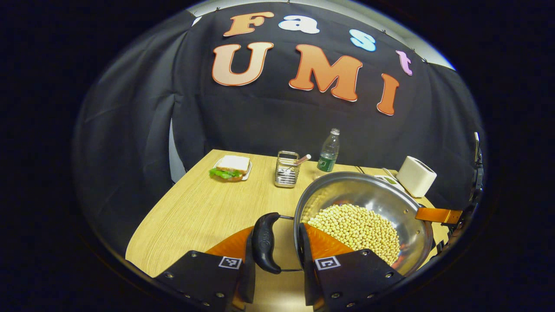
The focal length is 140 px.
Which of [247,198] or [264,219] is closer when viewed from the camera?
[264,219]

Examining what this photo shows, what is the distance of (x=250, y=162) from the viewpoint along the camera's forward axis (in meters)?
0.536

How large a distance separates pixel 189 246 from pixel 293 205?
293 millimetres

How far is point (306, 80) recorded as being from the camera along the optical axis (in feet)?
1.815

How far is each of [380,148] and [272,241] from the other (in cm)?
90.9

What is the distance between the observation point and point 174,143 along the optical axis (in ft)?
2.118

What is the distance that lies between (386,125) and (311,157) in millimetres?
536

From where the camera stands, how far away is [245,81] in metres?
0.556

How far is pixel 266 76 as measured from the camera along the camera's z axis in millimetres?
546

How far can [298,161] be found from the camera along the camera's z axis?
0.407 meters

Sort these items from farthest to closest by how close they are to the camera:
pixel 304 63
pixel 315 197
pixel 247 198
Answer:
pixel 304 63 > pixel 247 198 > pixel 315 197

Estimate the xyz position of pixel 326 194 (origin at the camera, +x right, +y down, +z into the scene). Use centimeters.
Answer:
(8.7, 7.1, 22.4)

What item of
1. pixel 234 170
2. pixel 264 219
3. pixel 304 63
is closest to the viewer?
pixel 264 219

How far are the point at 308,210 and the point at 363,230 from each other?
4.69 inches

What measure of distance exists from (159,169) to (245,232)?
748 millimetres

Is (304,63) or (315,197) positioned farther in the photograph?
(304,63)

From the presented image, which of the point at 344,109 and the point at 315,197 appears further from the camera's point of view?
the point at 344,109

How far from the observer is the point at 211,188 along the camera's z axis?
1.228ft

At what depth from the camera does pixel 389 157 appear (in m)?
0.731

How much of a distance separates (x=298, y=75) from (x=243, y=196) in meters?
0.624

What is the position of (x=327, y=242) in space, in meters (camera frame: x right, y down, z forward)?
(0.040, 0.076, 0.087)

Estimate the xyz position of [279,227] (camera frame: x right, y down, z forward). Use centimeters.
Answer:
(0.6, 17.3, 27.4)

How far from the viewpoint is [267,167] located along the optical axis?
0.549 m
